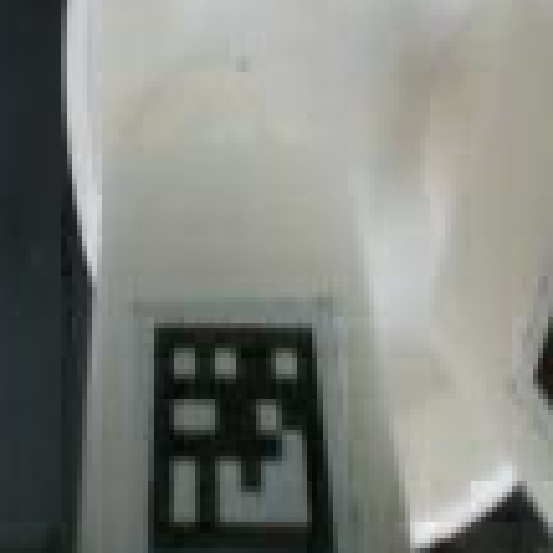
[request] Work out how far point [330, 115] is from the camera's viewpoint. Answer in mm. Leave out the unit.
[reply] 157
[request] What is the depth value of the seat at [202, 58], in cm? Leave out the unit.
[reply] 15.0
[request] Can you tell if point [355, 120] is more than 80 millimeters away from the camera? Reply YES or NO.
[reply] YES
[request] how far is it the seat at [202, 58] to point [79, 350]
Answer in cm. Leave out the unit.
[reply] 4.2
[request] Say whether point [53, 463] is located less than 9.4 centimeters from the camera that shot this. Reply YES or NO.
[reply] NO
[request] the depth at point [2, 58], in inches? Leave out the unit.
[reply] 5.7
